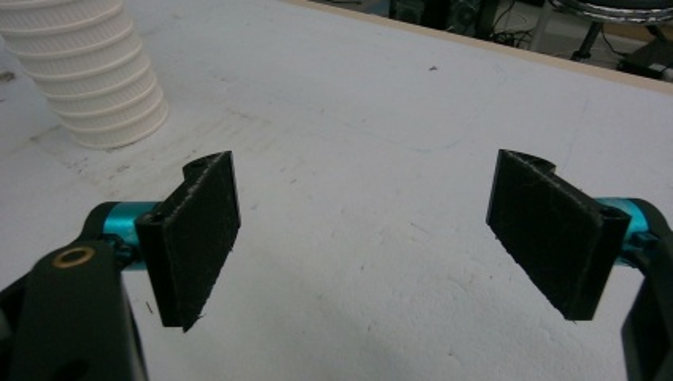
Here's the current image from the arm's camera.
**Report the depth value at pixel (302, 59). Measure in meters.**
Somewhere near 0.371 meters.

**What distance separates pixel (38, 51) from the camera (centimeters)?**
Maybe 21.3 centimeters.

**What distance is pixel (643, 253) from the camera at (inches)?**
The depth is 2.9 inches.

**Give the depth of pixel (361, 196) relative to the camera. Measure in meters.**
Around 0.225 meters.

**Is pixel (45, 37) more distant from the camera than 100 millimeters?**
yep

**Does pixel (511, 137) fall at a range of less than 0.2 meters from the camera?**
nope

